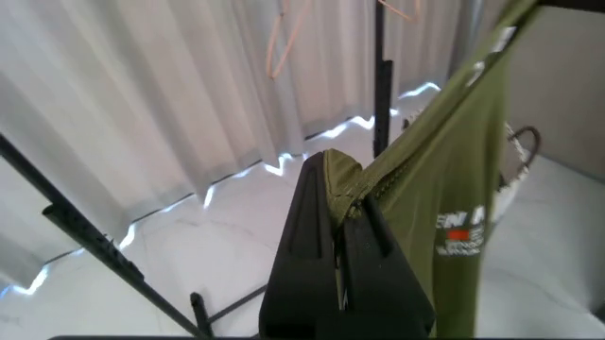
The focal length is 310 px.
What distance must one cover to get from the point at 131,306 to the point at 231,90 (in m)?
0.953

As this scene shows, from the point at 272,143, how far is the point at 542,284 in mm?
1171

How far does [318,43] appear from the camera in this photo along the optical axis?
1.370m

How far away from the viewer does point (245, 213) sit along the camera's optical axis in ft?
4.628

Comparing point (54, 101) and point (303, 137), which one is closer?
point (54, 101)

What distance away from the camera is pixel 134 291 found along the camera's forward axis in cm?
121.0

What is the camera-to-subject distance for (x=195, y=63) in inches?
46.77

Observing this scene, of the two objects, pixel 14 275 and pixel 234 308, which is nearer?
pixel 234 308

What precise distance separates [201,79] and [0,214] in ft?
3.027

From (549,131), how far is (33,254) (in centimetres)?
230.8

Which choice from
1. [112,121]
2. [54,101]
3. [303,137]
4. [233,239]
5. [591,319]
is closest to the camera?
[591,319]

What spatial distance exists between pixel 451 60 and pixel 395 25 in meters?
0.505

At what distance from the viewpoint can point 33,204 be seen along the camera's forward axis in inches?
46.19

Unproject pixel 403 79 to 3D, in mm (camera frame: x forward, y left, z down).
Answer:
(1761, -590, -524)

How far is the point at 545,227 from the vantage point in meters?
1.146

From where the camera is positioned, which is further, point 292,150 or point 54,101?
point 292,150

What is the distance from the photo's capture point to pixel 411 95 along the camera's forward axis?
185.9cm

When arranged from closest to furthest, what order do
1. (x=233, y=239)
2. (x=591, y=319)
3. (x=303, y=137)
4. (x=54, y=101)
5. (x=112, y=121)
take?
(x=591, y=319), (x=54, y=101), (x=112, y=121), (x=233, y=239), (x=303, y=137)

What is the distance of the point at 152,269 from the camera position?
1.264m

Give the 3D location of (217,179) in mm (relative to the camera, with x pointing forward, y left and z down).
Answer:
(1559, 423, 48)

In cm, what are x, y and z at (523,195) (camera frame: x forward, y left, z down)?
(126.4, -92.7, 10.3)

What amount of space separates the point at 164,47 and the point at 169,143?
371 millimetres

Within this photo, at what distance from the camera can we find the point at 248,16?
3.792 feet
